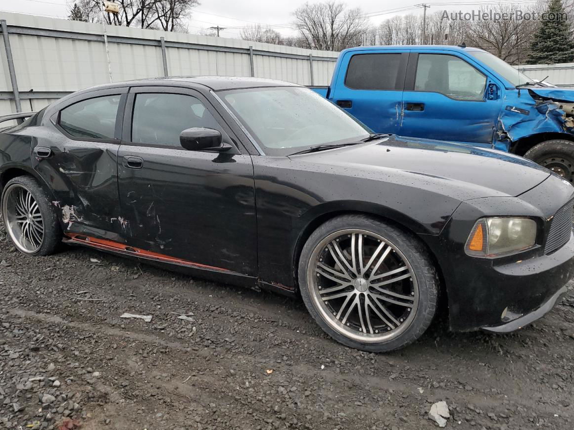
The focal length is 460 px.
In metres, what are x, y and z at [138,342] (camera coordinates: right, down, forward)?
(-0.93, 0.80, 2.86)

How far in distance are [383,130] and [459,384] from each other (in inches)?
180

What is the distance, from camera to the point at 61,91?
10351 mm

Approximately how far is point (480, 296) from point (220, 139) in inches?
71.3

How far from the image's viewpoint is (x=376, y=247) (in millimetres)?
2607

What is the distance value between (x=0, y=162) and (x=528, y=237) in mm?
4454

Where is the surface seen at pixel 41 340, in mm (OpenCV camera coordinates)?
(-1538, 788, 2853)

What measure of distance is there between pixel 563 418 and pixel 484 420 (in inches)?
14.4

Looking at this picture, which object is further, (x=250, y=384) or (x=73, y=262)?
(x=73, y=262)

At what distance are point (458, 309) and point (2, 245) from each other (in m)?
4.39

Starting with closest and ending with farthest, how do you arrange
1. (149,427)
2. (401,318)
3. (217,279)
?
(149,427), (401,318), (217,279)

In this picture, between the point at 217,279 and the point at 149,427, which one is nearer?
the point at 149,427

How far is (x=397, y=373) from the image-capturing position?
250 cm

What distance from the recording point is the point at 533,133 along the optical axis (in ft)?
18.7

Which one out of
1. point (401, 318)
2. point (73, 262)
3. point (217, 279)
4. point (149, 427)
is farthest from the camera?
point (73, 262)

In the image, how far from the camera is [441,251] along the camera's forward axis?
2.38 m

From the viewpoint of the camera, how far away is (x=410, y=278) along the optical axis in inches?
98.9

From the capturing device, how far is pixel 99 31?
10933 millimetres

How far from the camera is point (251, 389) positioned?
2.38 m

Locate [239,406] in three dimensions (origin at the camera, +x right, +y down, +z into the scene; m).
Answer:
(-0.23, 0.95, 2.25)

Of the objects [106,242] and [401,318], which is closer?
[401,318]

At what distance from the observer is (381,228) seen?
2.52 m

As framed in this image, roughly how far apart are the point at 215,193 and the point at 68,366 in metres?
1.34
